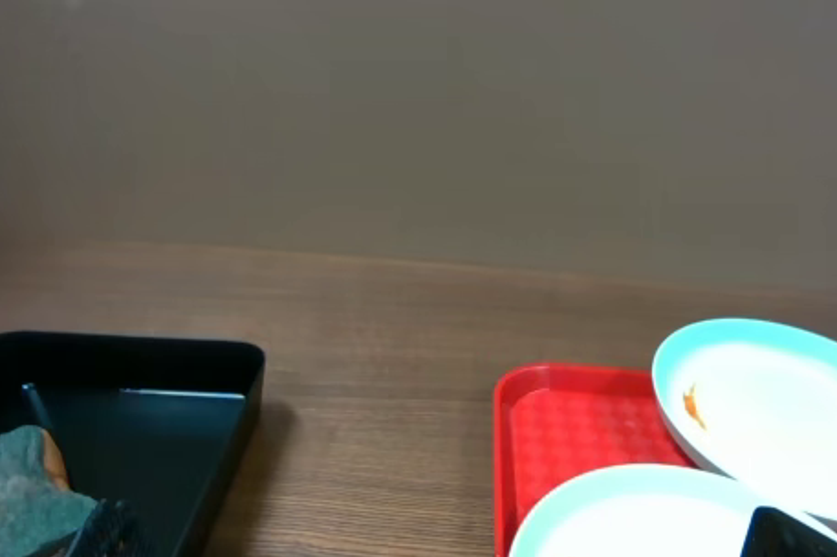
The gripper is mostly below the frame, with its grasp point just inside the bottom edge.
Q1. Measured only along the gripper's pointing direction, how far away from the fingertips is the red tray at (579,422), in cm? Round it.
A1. Approximately 26 centimetres

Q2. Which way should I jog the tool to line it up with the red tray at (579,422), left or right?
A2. Right

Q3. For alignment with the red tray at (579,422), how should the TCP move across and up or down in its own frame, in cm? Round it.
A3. 9 centimetres right, 16 centimetres down

